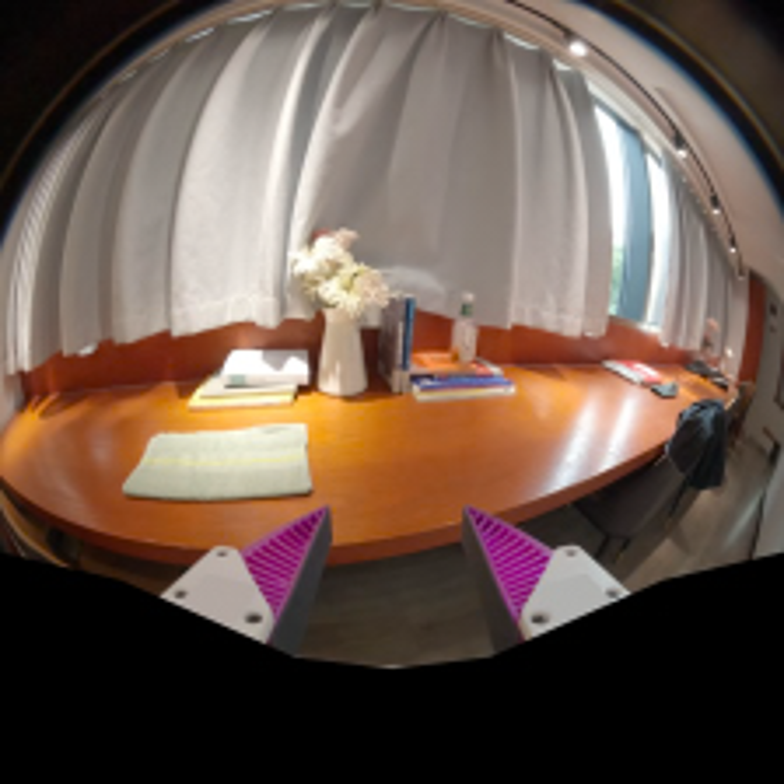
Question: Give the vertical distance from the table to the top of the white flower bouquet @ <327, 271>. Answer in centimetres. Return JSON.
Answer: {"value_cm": 38.1}

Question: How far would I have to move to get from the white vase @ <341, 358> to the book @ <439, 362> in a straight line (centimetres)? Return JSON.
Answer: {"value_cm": 29.1}

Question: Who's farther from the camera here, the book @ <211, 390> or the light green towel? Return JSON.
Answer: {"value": "book"}

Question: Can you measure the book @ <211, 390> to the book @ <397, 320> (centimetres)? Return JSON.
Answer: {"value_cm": 49.6}

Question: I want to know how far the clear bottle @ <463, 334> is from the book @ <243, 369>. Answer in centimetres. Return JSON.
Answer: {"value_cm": 58.5}

